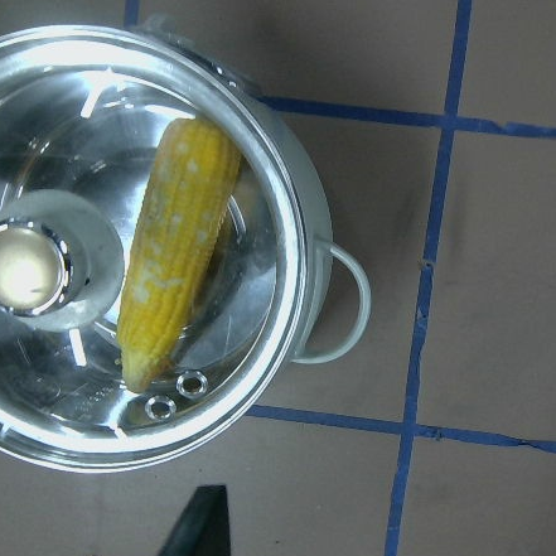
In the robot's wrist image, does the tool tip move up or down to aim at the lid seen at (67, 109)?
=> up
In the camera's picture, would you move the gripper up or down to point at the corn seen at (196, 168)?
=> up
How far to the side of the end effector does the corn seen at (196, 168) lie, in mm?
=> left: 110 millimetres
